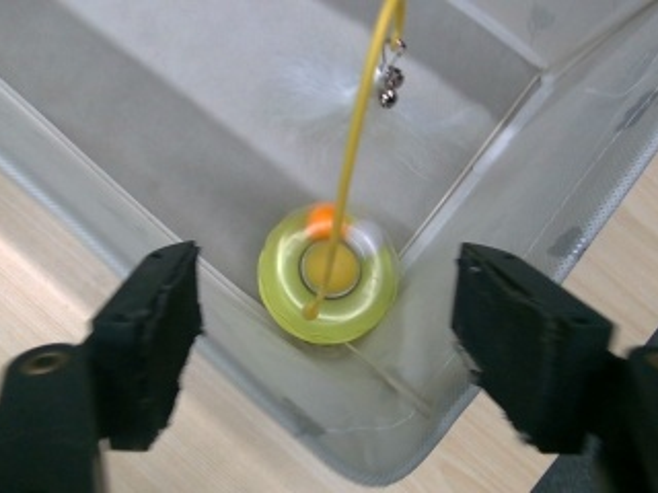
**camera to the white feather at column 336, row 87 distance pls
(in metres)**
approximately 0.335m

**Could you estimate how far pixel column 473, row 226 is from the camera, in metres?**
approximately 0.250m

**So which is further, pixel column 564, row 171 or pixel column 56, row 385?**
pixel column 564, row 171

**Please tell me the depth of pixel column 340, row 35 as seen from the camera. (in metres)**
approximately 0.337m

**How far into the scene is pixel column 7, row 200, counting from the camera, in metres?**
approximately 0.322m

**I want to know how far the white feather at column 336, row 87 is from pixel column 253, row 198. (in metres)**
approximately 0.103m

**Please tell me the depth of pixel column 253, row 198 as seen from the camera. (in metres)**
approximately 0.325m

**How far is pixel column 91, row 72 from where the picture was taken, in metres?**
approximately 0.327m

